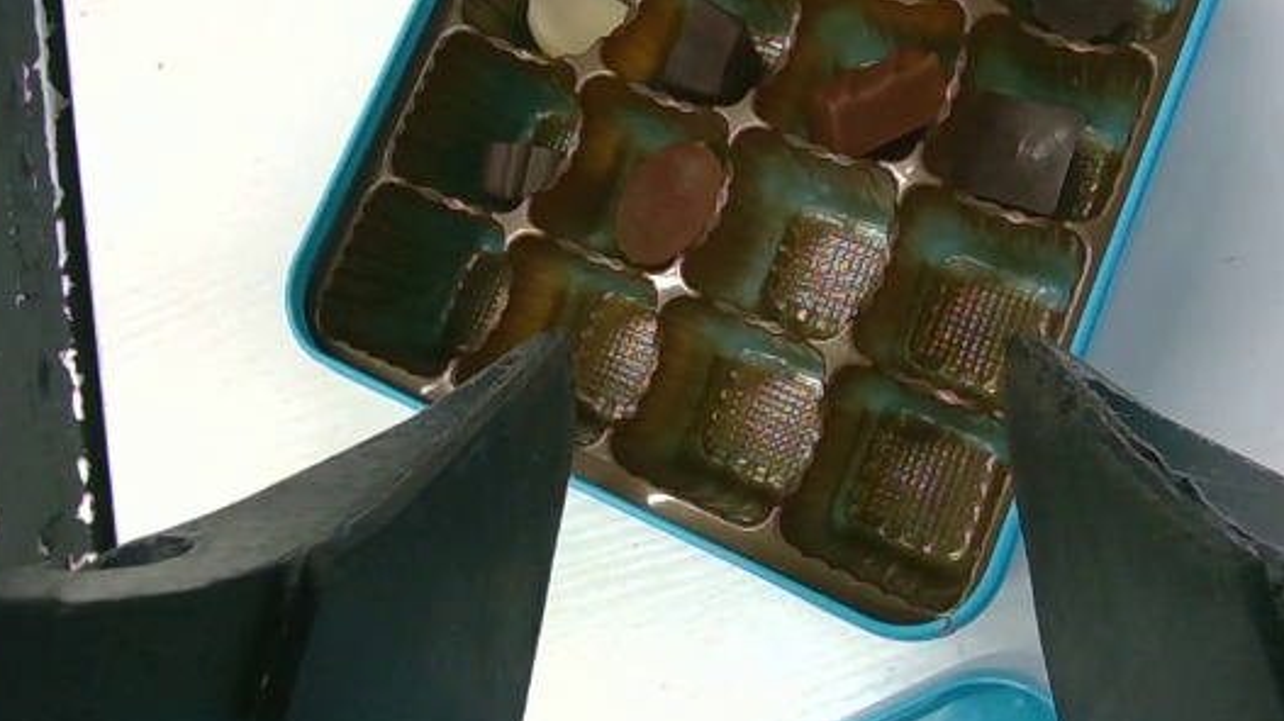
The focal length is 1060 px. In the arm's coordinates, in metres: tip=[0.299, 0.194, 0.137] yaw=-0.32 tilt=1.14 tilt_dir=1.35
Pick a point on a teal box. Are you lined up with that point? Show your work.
Teal box: at (812, 451)
Going straight down, the gripper lands at: (888, 416)
Error right in the image ≈ -0.015 m
Error up in the image ≈ -0.009 m
Image right, in the arm's axes = (cos(yaw), sin(yaw)) = (cos(-0.32), sin(-0.32)) = (0.949, -0.315)
Image up, in the arm's axes = (-sin(yaw), cos(yaw)) = (0.315, 0.949)
Move = error right × image right + error up × image up = -0.015 × (0.949, -0.315) + (-0.009) × (0.315, 0.949) = (-0.017, -0.004) m
Target = tip + move = (0.299, 0.194) + (-0.017, -0.004) = (0.282, 0.190) m
Distance to move = √((-0.017)² + (-0.004)²) = 0.017 m
Lined up (within 0.02 m)? 0.017 < 0.02, so yes
